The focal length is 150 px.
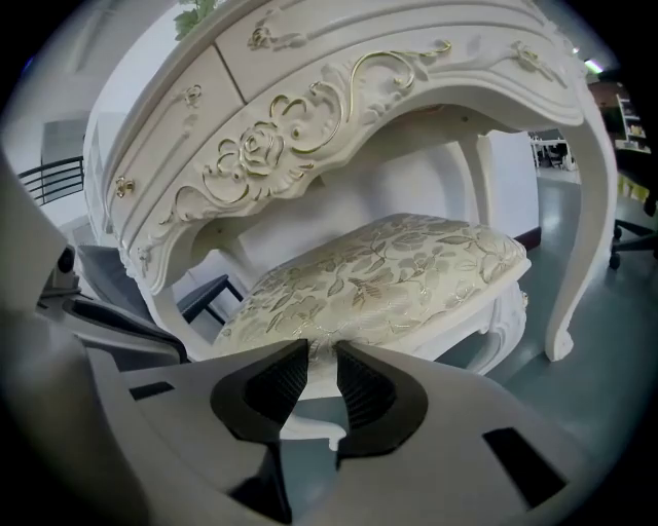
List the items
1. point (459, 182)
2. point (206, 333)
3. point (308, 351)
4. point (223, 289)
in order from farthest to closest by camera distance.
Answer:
1. point (206, 333)
2. point (223, 289)
3. point (459, 182)
4. point (308, 351)

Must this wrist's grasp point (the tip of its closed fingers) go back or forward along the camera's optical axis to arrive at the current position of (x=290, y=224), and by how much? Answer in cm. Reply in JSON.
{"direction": "forward", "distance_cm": 44.0}

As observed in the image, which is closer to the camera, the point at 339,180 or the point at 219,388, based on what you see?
the point at 219,388

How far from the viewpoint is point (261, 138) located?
91 mm

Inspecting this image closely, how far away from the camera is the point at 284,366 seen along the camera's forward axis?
7.4 cm

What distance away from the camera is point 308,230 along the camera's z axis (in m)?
0.553

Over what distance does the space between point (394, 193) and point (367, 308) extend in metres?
0.476

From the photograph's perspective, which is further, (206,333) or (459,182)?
(206,333)

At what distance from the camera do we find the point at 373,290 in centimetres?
11.6

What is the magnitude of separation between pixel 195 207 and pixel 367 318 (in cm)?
18.9

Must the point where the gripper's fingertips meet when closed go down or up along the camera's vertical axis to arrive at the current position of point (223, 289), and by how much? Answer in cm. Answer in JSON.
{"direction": "down", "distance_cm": 6.6}

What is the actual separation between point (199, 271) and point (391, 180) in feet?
3.034

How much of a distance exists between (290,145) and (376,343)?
0.508 feet

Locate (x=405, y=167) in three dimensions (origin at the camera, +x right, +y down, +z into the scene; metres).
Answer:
(0.247, -0.302, 0.414)

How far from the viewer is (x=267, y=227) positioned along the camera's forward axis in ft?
1.822

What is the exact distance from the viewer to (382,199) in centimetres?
47.3

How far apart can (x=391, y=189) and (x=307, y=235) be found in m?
0.330

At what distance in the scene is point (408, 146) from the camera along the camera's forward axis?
0.372 m

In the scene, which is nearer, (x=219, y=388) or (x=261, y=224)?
(x=219, y=388)

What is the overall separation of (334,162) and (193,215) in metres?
0.148

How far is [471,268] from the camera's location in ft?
0.328

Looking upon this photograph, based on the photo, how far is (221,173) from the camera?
107 millimetres

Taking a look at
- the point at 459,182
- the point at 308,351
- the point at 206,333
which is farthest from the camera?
the point at 206,333

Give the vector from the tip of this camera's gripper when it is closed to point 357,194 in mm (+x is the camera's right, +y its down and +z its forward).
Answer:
(104, -278, 371)

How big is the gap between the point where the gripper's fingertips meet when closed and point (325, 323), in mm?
11

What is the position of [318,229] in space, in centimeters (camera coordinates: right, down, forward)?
(-3.4, -12.2, 54.8)

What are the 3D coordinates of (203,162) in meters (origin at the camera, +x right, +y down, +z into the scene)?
(-0.116, -0.094, 0.106)
